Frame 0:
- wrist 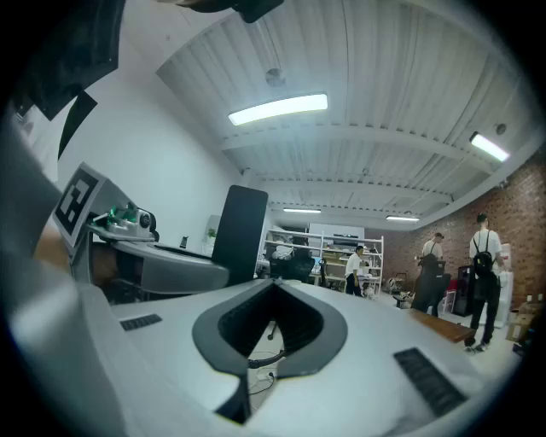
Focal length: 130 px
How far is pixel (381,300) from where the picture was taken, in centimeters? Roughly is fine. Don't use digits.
Two hundred sixty-six centimetres
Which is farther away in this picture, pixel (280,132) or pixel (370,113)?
Pixel (280,132)
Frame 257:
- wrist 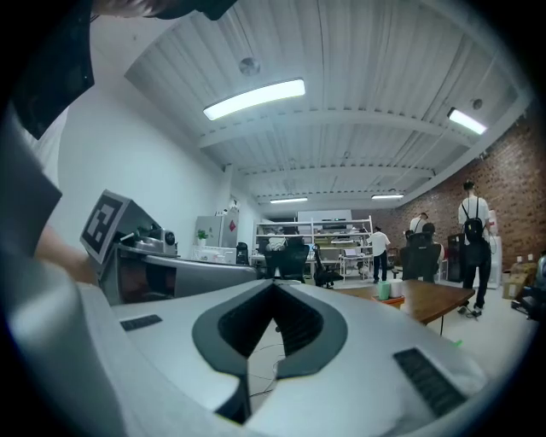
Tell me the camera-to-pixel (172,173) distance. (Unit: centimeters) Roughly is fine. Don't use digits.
One hundred fifty-four centimetres
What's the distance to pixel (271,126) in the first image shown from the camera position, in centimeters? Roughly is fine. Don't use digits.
One hundred seventy-four centimetres
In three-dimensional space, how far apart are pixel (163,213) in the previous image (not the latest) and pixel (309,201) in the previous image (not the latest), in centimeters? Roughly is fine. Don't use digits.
Three hundred seventy-one centimetres
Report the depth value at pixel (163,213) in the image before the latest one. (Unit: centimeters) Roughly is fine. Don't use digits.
One hundred thirty-seven centimetres
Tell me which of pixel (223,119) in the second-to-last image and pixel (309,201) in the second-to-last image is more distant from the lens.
Pixel (309,201) in the second-to-last image
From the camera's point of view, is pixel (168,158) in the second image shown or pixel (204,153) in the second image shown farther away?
Pixel (204,153) in the second image shown
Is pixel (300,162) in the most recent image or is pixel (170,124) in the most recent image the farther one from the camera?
Pixel (300,162) in the most recent image
